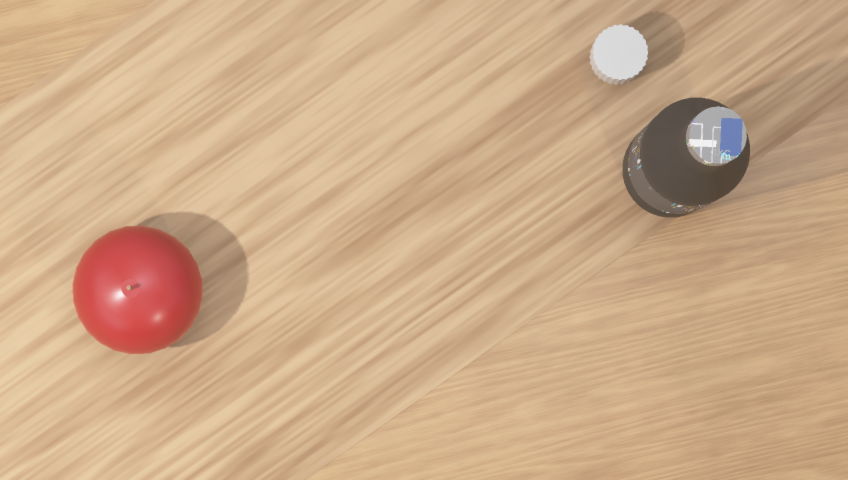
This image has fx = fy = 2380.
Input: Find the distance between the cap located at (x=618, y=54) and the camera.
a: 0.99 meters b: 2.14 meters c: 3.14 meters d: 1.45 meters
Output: d: 1.45 meters
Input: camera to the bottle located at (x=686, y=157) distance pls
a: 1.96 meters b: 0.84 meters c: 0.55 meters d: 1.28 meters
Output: d: 1.28 meters
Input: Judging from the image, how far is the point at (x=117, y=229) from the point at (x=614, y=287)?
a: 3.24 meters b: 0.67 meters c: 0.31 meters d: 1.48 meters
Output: c: 0.31 meters
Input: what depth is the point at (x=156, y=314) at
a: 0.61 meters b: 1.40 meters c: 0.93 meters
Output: b: 1.40 meters
